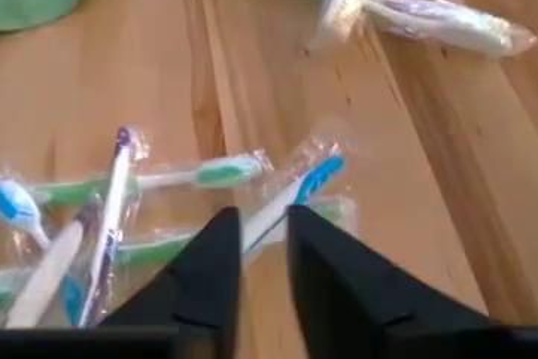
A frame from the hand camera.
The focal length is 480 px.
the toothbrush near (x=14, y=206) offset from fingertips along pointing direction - 116 millimetres.
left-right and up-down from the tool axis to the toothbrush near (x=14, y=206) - 115 millimetres to the left; 59 millimetres down.
